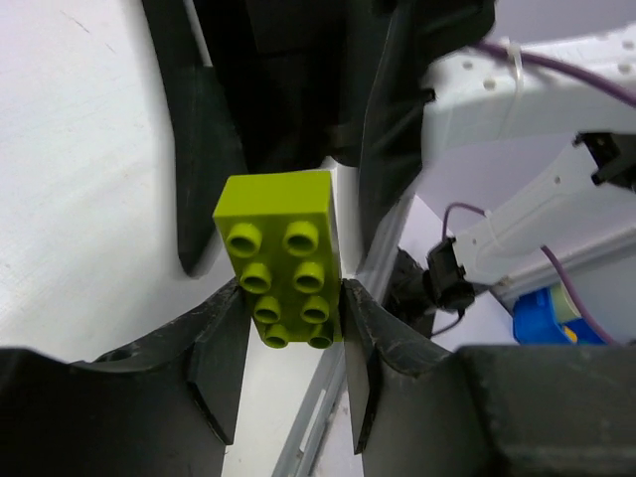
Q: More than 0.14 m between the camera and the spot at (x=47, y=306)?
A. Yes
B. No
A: A
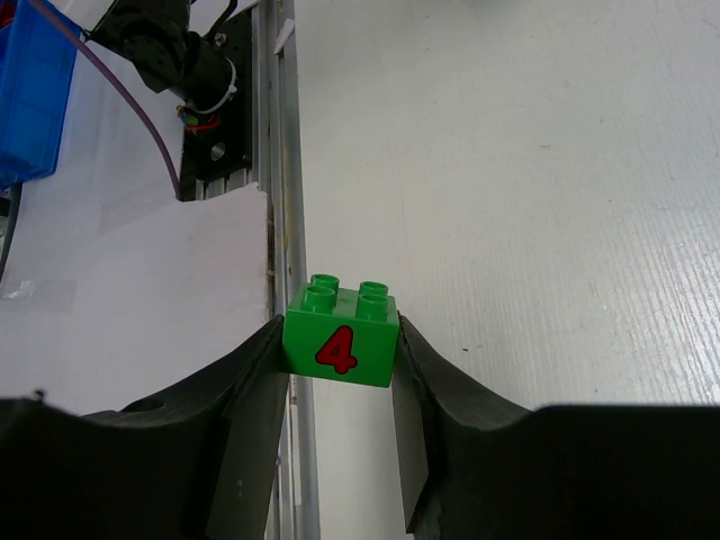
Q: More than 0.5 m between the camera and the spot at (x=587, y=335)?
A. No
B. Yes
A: A
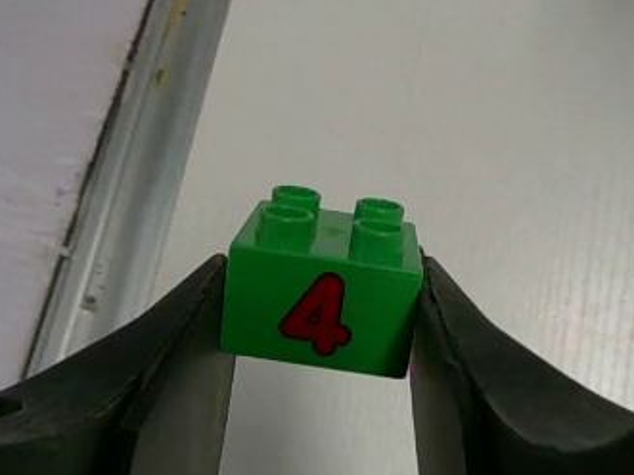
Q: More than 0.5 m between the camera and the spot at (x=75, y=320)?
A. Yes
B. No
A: B
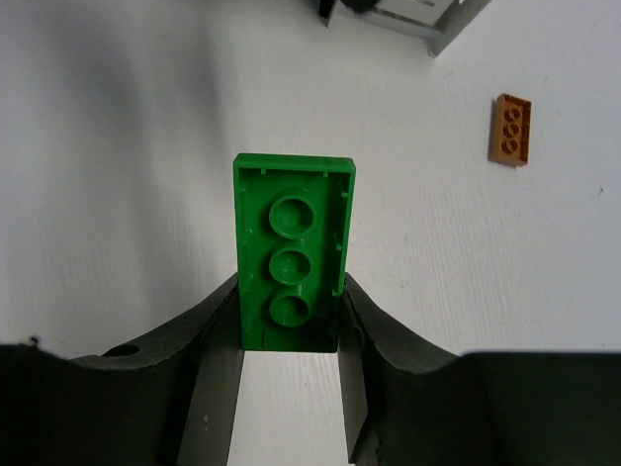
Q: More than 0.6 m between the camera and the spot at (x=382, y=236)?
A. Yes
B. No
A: B
